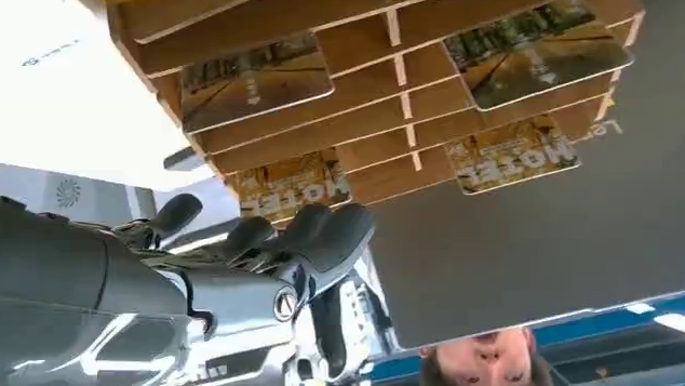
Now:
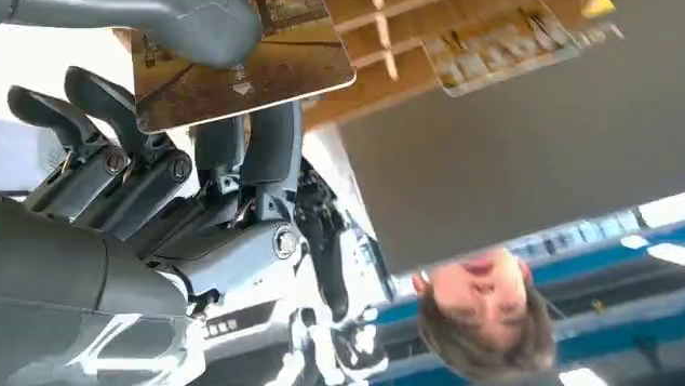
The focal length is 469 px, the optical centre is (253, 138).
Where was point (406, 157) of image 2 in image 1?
[420, 232]
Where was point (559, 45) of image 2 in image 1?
[565, 160]
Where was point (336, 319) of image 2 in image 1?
[333, 373]
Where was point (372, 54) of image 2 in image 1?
[401, 152]
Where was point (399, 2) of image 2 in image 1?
[425, 118]
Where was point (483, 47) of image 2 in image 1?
[498, 154]
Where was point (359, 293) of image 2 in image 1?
[357, 347]
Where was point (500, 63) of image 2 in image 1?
[512, 170]
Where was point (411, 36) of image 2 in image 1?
[434, 139]
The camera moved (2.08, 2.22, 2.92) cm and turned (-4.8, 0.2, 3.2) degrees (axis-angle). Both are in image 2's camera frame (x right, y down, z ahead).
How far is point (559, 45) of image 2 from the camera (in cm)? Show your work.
Match in image 1: (565, 160)
Lens distortion: small
Without the rotation = (565, 160) rotated by (4.8, -0.2, -3.2) degrees = (563, 103)
Parallax in y = 103 - 45 = 58 px
Pixels from centre = 103 - 138 = -35 px
Depth = (focal length · move down - pixels from centre · move ahead) / parallax = (469 · 2.22 - (-35) · 2.92) / 58 = (1041.18 - (-102.2)) / 58 = 1143.38 / 58 = 19.7 cm
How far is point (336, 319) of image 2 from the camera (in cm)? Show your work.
Match in image 1: (333, 373)
Lens distortion: small
Without the rotation = (333, 373) rotated by (4.8, -0.2, -3.2) degrees = (340, 321)
Parallax in x = 340 - 336 = 4 px, too small to triangulate
Depth ≈ 200.1 cm
